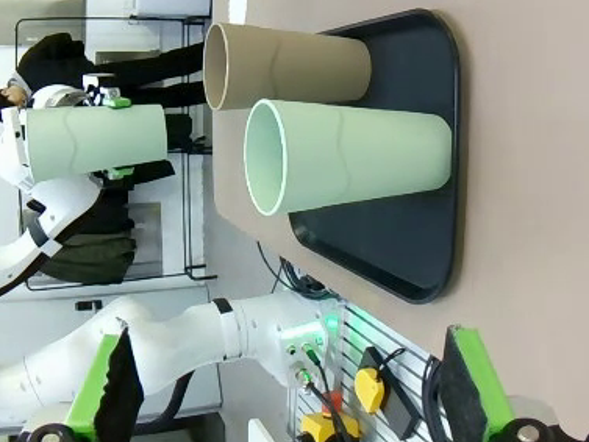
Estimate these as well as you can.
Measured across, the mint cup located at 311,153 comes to 7.2 centimetres.
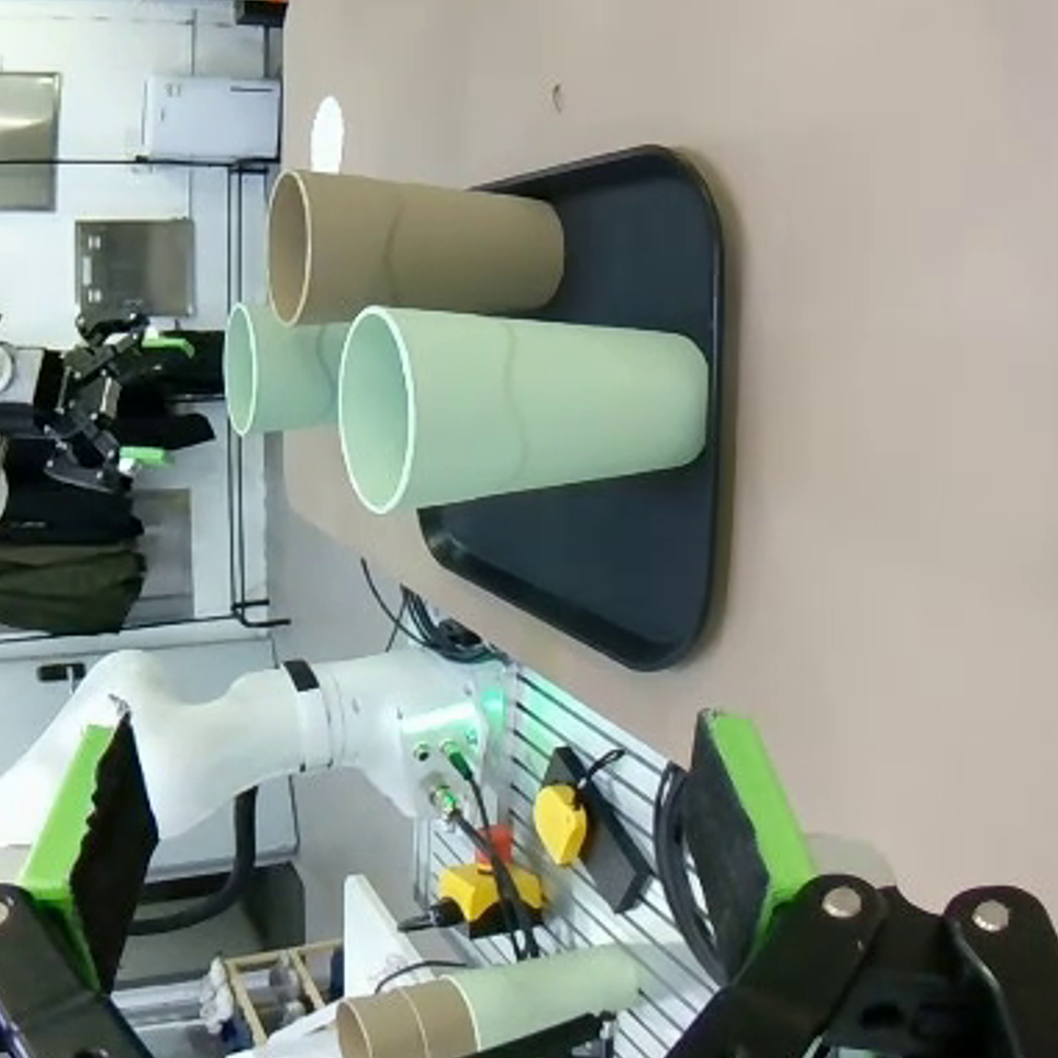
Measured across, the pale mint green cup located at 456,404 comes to 7.2 centimetres.
